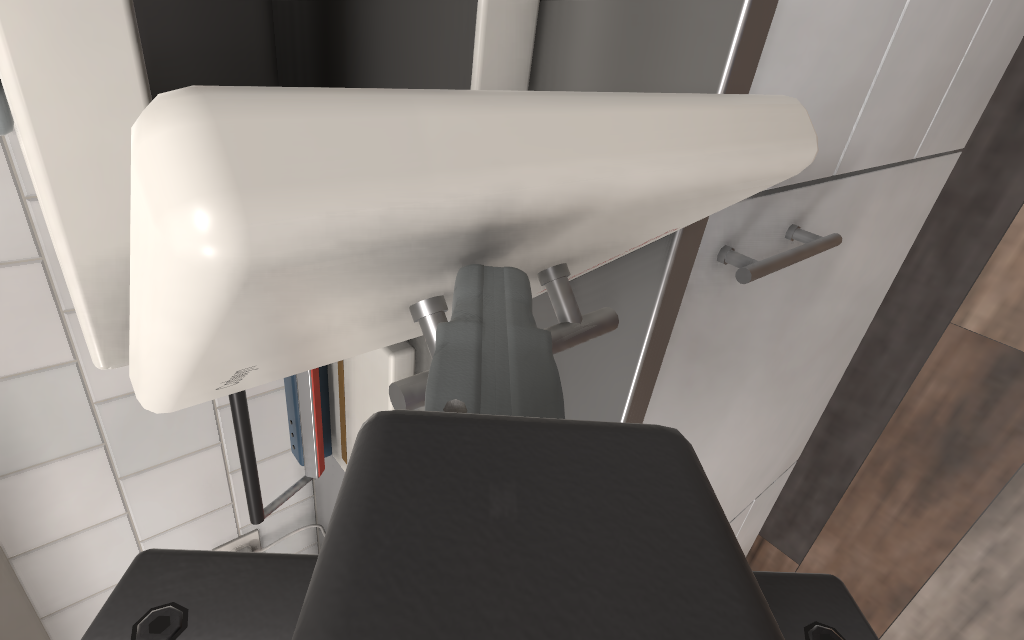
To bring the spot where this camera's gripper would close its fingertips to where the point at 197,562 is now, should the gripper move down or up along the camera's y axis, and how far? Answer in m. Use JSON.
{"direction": "down", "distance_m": 0.035}

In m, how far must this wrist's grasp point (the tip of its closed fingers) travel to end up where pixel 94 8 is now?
0.207

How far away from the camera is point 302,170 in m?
0.098

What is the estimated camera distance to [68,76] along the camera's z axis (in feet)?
0.736

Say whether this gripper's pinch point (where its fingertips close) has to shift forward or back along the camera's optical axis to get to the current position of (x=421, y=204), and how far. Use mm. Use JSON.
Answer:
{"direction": "back", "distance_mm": 56}

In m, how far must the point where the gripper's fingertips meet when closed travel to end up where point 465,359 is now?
0.056

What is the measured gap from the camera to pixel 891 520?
1121mm

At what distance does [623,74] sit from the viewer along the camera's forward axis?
13.15 inches

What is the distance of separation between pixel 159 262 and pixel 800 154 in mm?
229

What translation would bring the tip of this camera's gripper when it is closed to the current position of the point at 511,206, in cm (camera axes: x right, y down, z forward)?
(0.6, -1.8, -3.8)

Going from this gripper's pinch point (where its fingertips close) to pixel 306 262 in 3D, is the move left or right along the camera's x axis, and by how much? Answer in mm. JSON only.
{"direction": "left", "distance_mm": 33}

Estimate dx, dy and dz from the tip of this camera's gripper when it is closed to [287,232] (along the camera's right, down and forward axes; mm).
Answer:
(-34, -6, -72)

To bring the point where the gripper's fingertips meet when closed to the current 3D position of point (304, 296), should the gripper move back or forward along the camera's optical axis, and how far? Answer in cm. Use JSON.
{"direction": "back", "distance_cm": 3.8}

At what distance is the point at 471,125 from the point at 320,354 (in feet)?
0.574

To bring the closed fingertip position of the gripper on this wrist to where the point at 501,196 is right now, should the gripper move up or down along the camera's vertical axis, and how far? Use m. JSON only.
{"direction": "up", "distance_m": 0.020}

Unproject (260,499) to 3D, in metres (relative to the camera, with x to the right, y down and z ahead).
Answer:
(-0.326, 0.233, 0.705)

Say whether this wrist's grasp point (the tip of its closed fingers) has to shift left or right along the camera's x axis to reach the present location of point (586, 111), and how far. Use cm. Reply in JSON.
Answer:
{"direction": "right", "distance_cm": 2.7}

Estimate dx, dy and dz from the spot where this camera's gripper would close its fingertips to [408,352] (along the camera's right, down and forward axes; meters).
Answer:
(-0.112, 0.046, 0.454)

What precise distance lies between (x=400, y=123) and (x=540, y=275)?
0.148m

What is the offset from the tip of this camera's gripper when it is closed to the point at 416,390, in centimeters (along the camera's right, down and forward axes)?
(-2.8, 3.5, 2.9)
